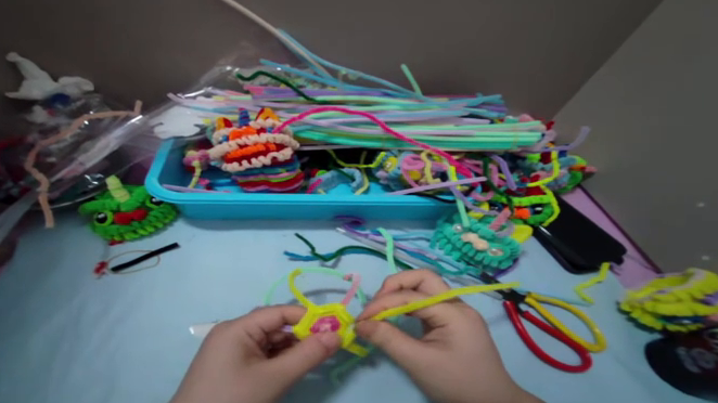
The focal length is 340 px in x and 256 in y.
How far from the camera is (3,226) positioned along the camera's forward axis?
272 millimetres

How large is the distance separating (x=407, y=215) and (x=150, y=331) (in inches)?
11.71

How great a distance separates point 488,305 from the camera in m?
0.365

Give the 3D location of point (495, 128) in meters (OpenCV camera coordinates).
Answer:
(0.153, -0.110, 0.405)

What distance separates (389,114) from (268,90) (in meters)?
0.150

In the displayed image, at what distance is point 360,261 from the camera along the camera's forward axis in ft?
1.225

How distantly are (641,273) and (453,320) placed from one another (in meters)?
0.348

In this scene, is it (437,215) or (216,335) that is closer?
(216,335)

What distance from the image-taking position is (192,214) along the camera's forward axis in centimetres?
38.0

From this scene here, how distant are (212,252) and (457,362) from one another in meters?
0.259

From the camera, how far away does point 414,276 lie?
256 mm

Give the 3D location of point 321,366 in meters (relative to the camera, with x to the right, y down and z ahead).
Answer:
(-0.033, 0.187, 0.287)

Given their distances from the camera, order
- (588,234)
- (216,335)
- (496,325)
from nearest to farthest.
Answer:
1. (216,335)
2. (496,325)
3. (588,234)

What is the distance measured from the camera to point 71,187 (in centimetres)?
35.6

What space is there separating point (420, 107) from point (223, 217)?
289mm

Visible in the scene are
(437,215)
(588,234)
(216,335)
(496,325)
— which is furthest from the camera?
(588,234)

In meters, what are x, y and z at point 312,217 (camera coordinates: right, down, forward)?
(-0.056, 0.025, 0.401)

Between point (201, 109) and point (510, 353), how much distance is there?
1.608 ft

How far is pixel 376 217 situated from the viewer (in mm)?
407

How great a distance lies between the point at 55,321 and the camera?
10.73 inches

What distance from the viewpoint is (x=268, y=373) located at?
19.6 centimetres

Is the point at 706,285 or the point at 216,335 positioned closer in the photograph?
the point at 216,335
